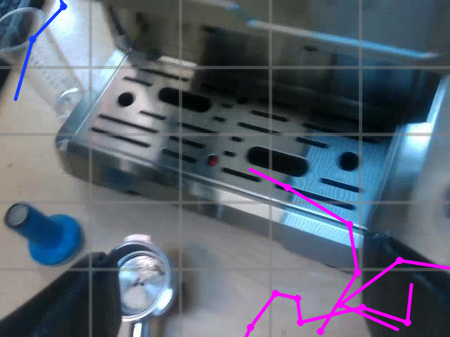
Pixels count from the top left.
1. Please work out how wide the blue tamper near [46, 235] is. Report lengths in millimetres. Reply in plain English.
Width-wise, the blue tamper near [46, 235] comes in at 46 millimetres.
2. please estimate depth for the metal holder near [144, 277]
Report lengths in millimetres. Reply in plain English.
Relative to the camera, the metal holder near [144, 277] sits at a depth of 347 millimetres.
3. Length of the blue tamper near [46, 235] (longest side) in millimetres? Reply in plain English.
The maximum extent of the blue tamper near [46, 235] is roughly 76 millimetres.
